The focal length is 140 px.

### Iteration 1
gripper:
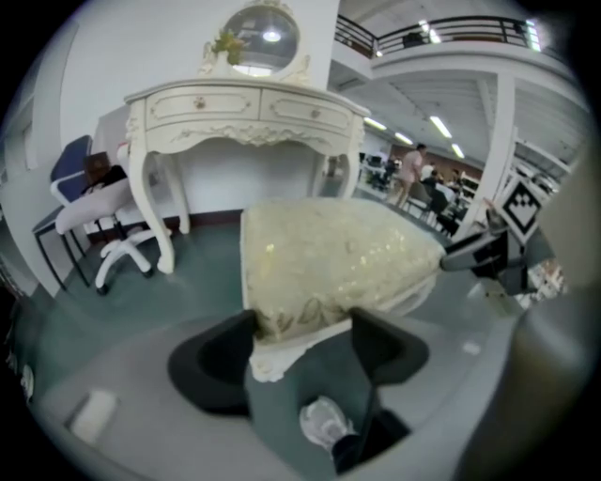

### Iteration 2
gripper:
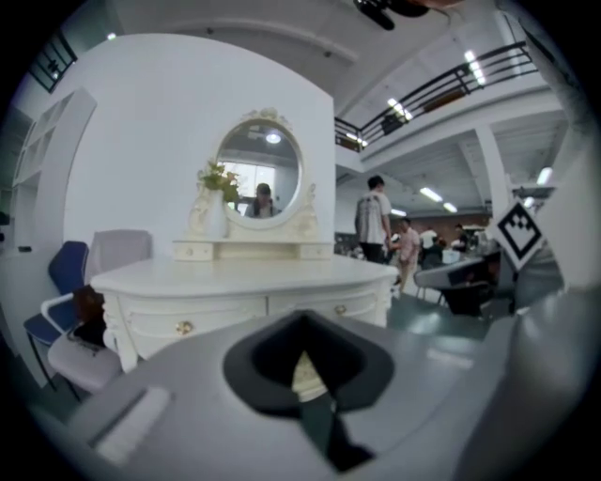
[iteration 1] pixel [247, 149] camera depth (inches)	29.3
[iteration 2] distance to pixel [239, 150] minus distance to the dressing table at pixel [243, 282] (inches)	12.3
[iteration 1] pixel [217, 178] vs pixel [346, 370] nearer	pixel [346, 370]
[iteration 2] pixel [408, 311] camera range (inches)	56.2
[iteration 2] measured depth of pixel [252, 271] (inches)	15.7
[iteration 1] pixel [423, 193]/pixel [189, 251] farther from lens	pixel [423, 193]
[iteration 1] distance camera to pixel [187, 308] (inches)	16.6
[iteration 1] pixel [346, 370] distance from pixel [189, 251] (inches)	36.3
